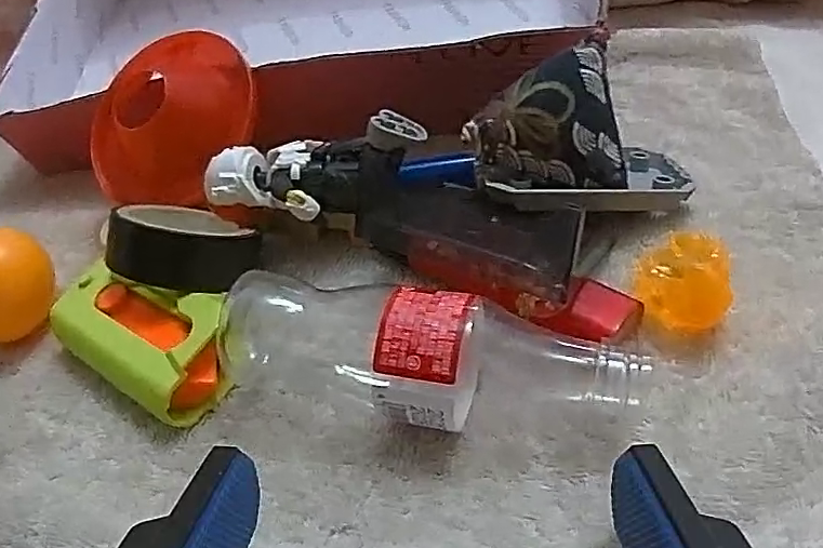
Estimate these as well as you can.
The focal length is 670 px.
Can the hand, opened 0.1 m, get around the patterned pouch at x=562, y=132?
Yes
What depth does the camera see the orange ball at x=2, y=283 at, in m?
Around 0.184 m
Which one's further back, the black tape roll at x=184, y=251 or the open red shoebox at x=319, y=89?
The open red shoebox
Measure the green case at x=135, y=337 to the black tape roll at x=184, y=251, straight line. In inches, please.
Around 1.1 in
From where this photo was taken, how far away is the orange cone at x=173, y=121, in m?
Around 0.203 m
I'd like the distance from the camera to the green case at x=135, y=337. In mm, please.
Around 170 mm
